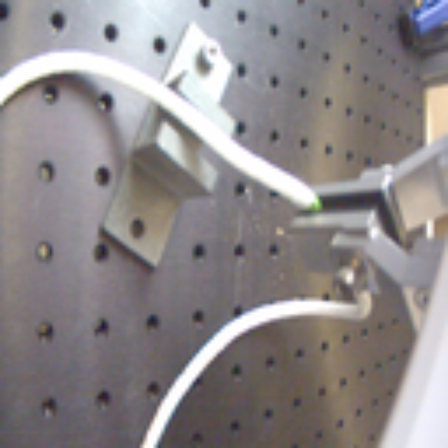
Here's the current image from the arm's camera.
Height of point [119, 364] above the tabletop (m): 0.000
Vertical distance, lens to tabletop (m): 0.157
